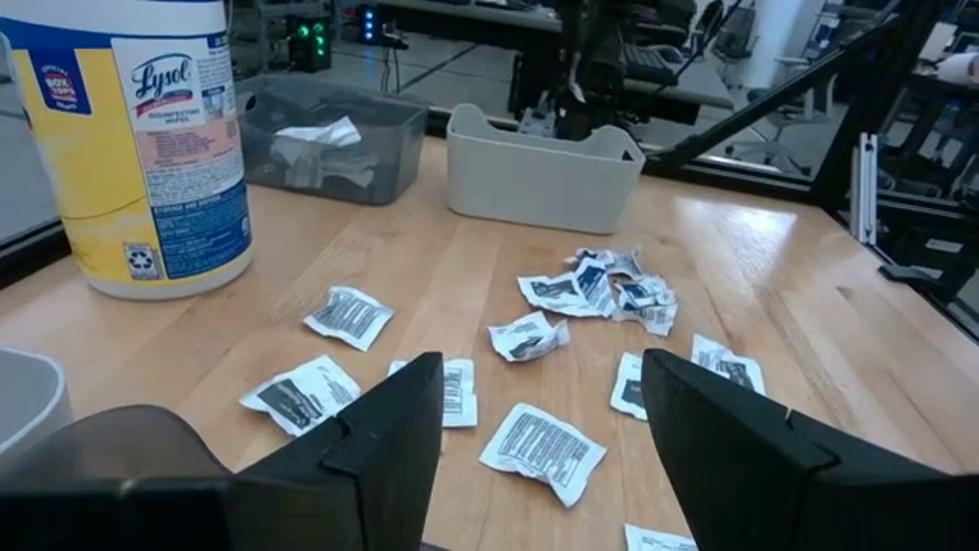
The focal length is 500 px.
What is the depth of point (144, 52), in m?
0.252
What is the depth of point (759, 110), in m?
0.641
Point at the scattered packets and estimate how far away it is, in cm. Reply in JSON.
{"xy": [534, 444], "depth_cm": 26.2}
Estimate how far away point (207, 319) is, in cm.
31.6
